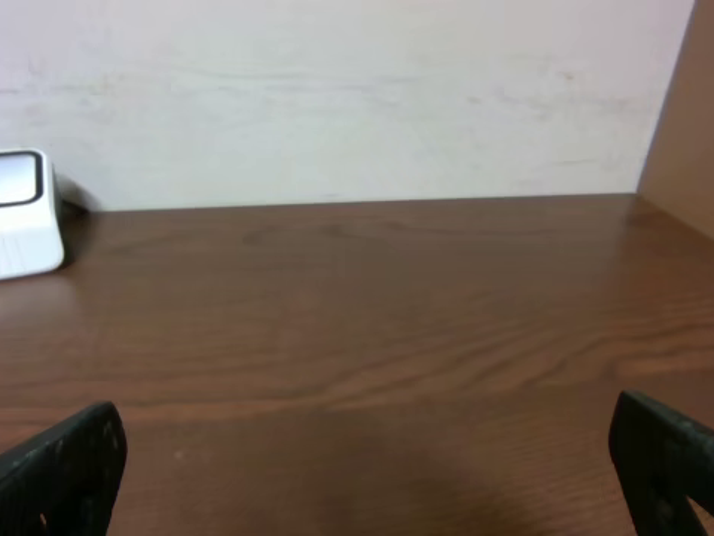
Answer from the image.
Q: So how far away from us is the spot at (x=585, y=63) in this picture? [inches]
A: 22.8 inches
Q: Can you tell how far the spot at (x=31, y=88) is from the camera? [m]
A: 0.492 meters
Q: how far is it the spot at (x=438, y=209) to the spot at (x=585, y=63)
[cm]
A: 24.8 centimeters
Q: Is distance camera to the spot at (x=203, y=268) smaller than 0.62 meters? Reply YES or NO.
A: YES
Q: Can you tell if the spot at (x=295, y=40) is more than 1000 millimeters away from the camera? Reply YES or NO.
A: NO
